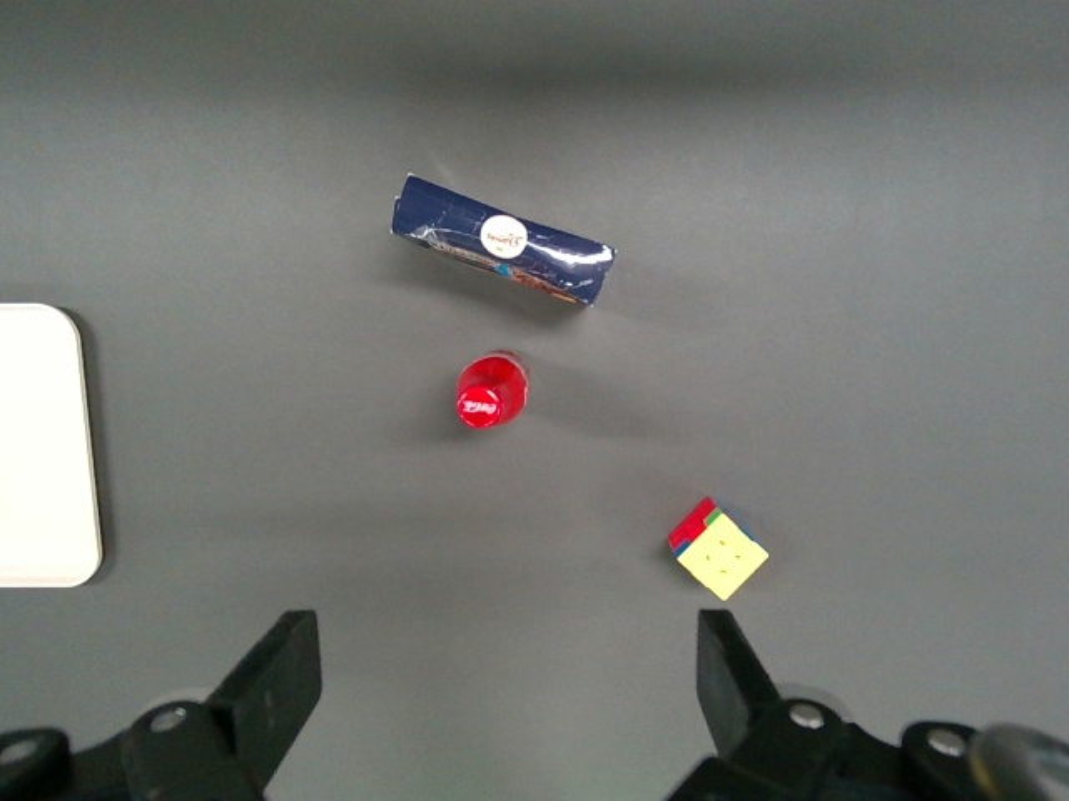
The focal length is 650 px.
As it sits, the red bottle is 185 millimetres tall.
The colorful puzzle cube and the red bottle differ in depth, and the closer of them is the red bottle.
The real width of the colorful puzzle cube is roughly 70 millimetres.
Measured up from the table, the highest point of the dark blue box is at 128 millimetres.
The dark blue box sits 448 millimetres from the camera.
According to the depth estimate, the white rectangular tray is 603 millimetres from the camera.
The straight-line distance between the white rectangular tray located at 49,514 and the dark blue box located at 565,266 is 546 millimetres.
